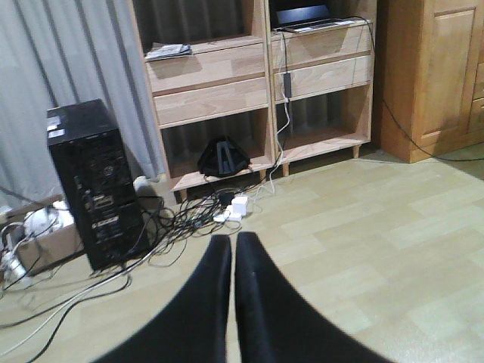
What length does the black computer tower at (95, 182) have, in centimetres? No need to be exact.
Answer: Around 77 centimetres.
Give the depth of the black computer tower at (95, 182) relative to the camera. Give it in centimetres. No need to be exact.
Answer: Around 143 centimetres.
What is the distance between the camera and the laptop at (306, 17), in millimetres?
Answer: Around 1942 millimetres.
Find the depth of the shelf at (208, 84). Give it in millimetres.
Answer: Around 1749 millimetres.
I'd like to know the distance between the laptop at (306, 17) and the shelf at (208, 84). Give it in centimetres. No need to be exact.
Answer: Around 66 centimetres.
